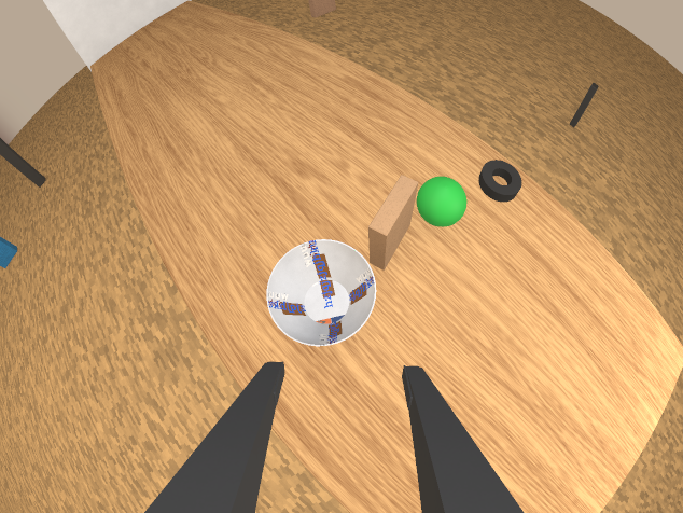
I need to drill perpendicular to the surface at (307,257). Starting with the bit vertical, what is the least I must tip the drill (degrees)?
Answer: 60°
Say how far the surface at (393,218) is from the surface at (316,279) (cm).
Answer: 14 centimeters
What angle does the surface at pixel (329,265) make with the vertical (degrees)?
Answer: 34°
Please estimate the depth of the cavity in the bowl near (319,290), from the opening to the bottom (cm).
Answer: 5 centimeters
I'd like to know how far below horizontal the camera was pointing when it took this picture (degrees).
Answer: 67°
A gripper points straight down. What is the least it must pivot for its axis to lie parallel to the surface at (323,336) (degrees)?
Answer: 31°
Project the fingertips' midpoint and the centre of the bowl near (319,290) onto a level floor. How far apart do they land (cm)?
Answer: 10 centimeters
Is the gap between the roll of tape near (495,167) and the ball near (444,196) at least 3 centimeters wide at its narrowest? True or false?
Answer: true
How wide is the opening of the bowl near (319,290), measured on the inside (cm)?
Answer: 12 centimeters
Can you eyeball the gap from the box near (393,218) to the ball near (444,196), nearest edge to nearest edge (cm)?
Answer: 1 centimeter
